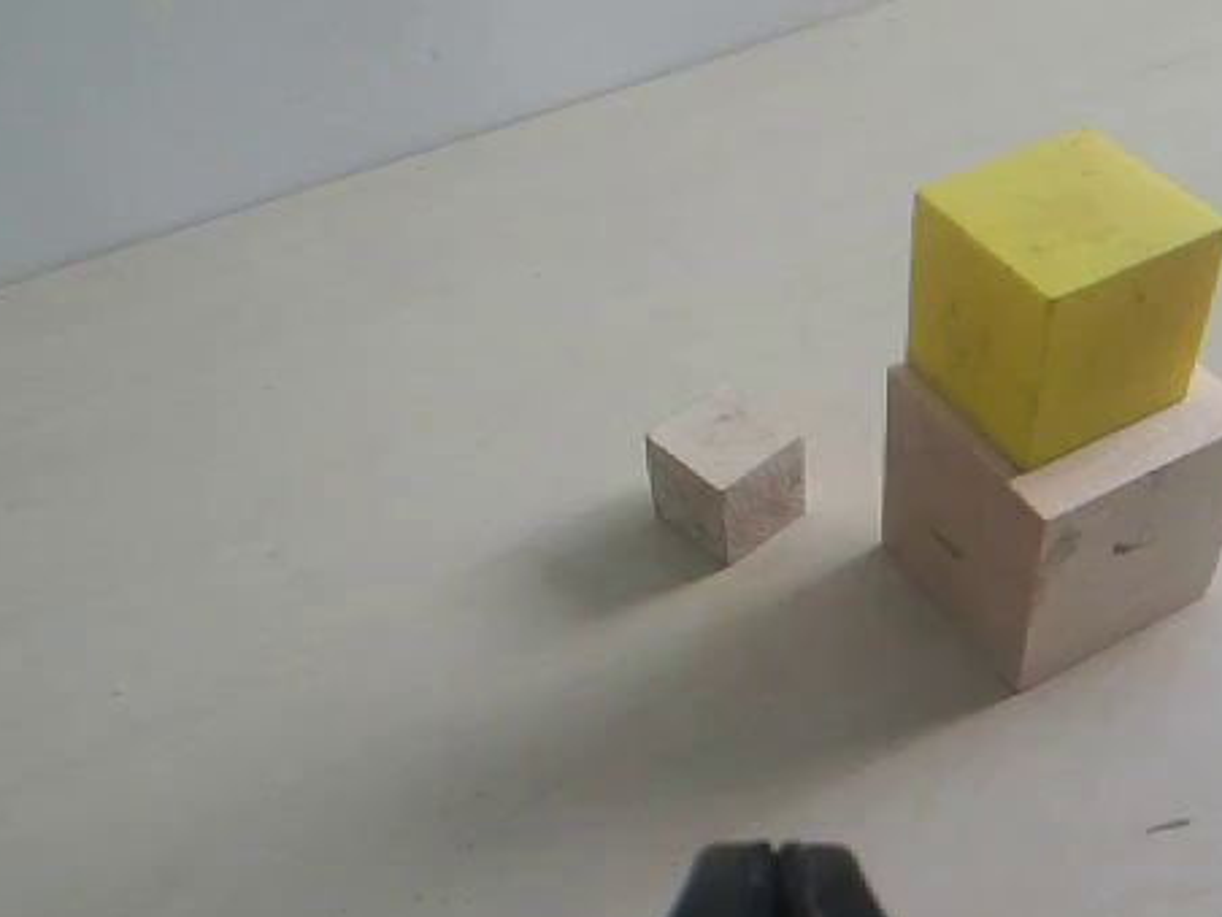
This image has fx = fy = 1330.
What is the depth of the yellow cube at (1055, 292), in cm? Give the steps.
Physical size ≈ 9.6 cm
Opposite edges: (910, 362), (1217, 215)
Size in pixels = √((1217 - 910)² + (362 - 215)²) = 340 px
Depth = focal length × physical size / size in pixels = 1330 × 9.6 / 340 = 37.6 cm
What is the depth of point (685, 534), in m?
0.48
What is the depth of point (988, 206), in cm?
36.2
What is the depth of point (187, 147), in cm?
60.1
